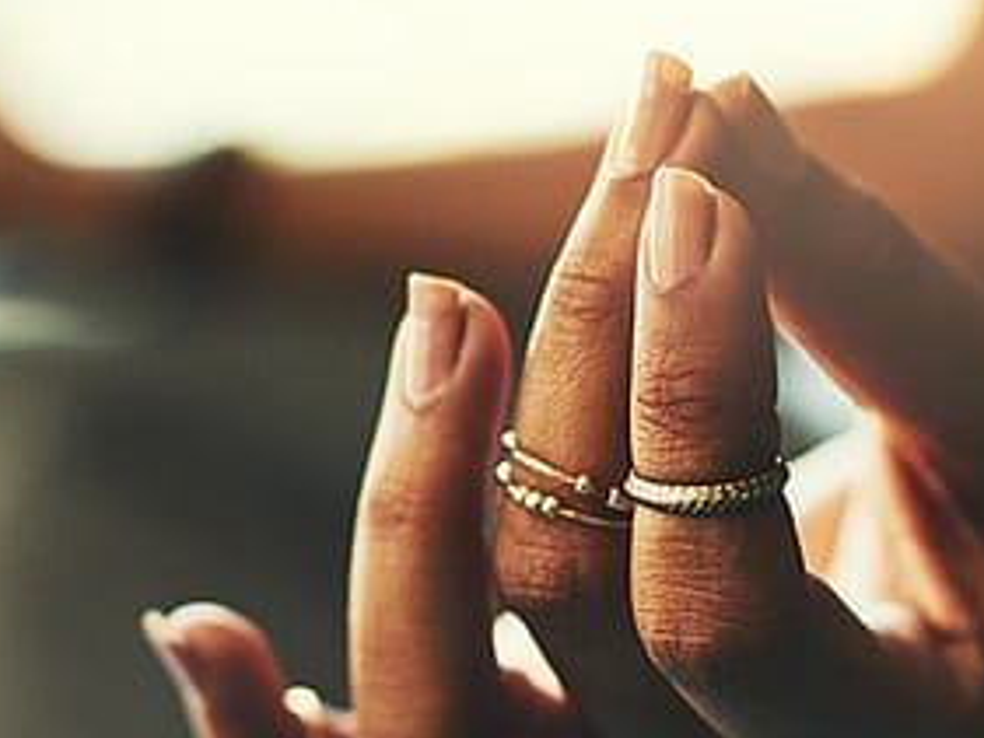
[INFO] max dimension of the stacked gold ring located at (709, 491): 0.6 in
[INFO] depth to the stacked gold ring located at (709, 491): 11.4 in
